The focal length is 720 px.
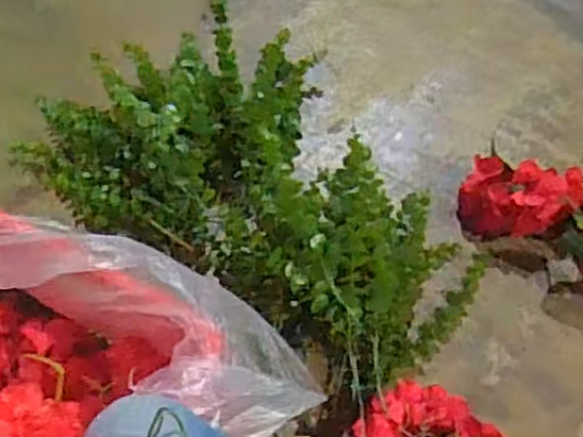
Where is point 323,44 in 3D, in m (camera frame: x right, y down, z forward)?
(0.055, -0.313, 1.374)

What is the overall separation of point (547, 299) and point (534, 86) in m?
0.44

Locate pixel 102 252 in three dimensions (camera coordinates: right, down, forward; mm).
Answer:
(-192, 35, 716)

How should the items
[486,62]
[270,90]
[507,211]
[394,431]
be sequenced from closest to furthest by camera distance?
[394,431] < [507,211] < [270,90] < [486,62]

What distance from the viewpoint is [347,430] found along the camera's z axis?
0.97 m

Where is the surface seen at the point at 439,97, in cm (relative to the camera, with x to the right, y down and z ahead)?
(24.7, -19.9, 127.9)

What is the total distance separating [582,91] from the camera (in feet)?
4.35

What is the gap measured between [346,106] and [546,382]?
0.56m

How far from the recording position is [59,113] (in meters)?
1.17

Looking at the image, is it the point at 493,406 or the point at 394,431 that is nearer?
the point at 394,431

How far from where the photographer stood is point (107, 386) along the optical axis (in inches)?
30.94

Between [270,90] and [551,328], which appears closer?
[551,328]

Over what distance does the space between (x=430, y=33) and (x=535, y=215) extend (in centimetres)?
46.5

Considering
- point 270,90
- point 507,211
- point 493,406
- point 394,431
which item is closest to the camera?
point 394,431

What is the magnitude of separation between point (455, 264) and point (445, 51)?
0.46 meters

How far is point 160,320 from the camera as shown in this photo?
2.336 ft

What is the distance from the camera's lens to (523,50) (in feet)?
4.53

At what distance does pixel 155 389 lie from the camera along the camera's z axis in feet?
2.16

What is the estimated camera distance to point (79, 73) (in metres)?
1.35

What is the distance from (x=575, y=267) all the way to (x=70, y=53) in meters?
0.96

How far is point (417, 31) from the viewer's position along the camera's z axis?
141.8 centimetres

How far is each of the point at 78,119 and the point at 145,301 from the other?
1.794 feet

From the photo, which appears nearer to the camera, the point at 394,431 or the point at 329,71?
the point at 394,431
